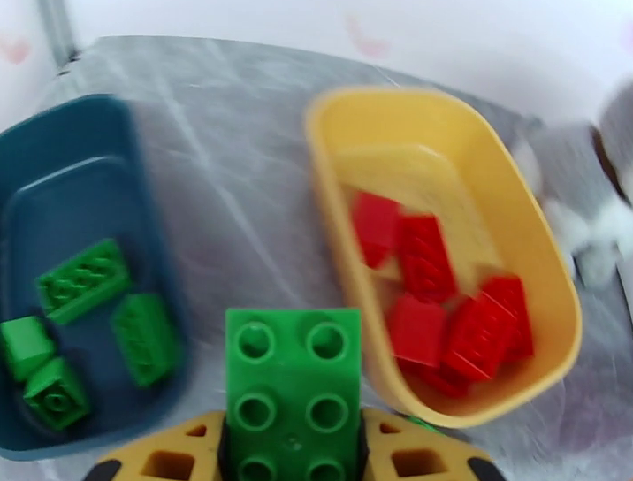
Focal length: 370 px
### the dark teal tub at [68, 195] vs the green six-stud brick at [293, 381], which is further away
The dark teal tub.

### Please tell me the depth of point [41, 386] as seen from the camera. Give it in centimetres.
15.7 centimetres.

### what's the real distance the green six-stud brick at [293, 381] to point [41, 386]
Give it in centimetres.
18.4 centimetres.

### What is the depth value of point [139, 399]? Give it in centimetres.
19.7 centimetres.

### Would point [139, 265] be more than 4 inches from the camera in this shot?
Yes.

